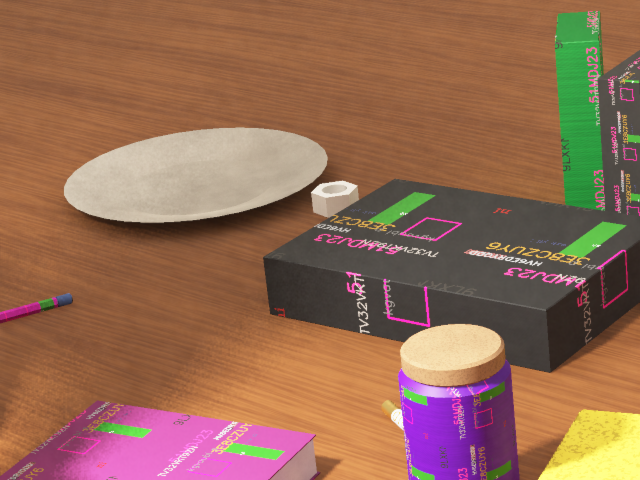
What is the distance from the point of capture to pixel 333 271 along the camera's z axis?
1680mm

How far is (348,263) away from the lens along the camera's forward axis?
168.9 centimetres

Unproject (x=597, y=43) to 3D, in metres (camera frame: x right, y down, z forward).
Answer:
(0.242, -0.171, 1.801)

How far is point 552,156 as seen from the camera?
2027mm

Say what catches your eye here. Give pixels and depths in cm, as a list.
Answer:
- box (580, 106): 182.5 cm

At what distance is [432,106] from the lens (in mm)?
2209

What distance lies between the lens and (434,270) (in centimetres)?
165.6

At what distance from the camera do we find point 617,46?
2.34 meters

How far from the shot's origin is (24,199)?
6.803 feet

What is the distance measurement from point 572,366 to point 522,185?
0.40 m

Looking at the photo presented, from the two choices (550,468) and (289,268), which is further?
(289,268)

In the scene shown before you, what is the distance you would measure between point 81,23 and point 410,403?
143.0 centimetres

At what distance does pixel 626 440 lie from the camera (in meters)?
1.40

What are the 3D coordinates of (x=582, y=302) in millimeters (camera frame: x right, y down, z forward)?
(204, 49, 1607)

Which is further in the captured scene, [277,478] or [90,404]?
[90,404]

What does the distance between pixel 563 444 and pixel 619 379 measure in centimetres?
17.1

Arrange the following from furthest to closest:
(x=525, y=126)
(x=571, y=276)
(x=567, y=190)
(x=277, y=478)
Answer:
(x=525, y=126) → (x=567, y=190) → (x=571, y=276) → (x=277, y=478)

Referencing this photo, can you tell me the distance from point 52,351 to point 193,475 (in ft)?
1.09
